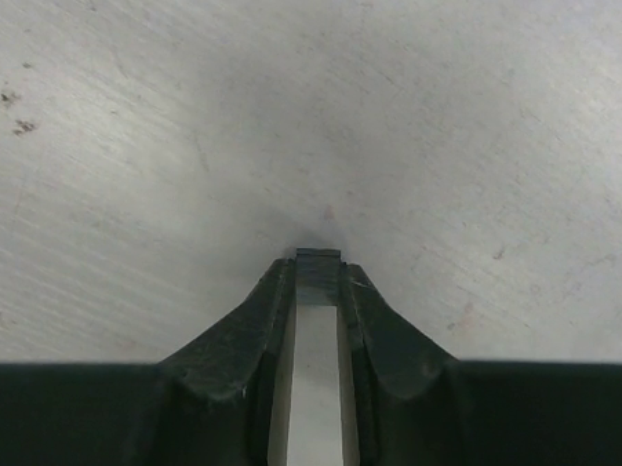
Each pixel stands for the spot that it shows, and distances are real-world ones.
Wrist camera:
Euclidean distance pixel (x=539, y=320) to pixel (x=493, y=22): 8.9 centimeters
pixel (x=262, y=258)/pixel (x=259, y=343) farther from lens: pixel (x=262, y=258)
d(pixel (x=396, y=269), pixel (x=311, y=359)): 3.8 centimeters
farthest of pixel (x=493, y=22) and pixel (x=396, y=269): pixel (x=396, y=269)
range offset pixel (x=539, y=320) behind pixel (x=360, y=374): 8.5 centimeters
